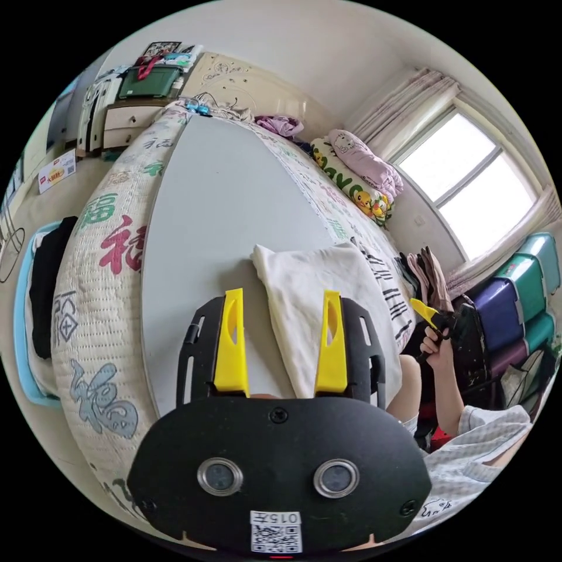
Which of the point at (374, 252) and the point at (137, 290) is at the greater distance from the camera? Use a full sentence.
Out of the point at (374, 252) and the point at (137, 290), the one further from the camera is the point at (374, 252).
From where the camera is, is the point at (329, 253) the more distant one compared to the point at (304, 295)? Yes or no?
yes
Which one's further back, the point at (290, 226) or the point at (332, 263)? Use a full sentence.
For the point at (290, 226) versus the point at (332, 263), the deeper object is the point at (290, 226).
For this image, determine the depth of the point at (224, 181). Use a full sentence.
The estimated depth of the point at (224, 181) from the camera is 13.6 in.
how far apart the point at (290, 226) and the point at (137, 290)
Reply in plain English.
Straight-line distance, the point at (290, 226) to the point at (137, 290): 13.4 in.
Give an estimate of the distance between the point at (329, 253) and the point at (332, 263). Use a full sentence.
Taking depth into account, the point at (329, 253) and the point at (332, 263) are 0.8 in apart.
